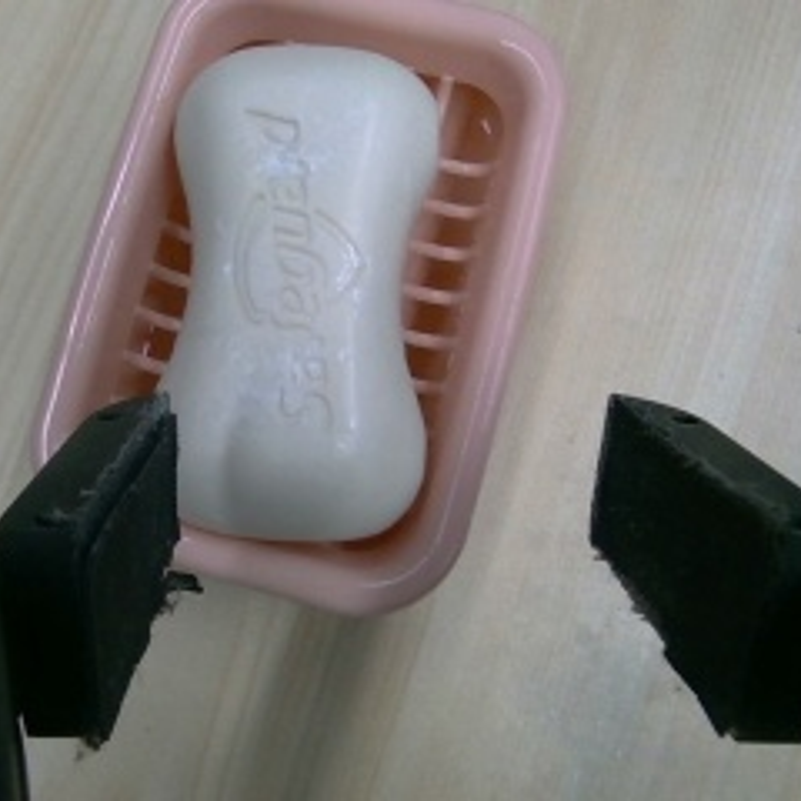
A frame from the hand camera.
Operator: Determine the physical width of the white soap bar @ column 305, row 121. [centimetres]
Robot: 3.6
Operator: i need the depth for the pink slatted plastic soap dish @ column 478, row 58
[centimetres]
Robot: 14.7
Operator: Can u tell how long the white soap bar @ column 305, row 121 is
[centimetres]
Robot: 8.8
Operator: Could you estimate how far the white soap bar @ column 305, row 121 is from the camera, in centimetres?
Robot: 12.6
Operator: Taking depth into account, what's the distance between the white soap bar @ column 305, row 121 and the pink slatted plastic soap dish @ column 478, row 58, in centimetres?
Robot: 4.6
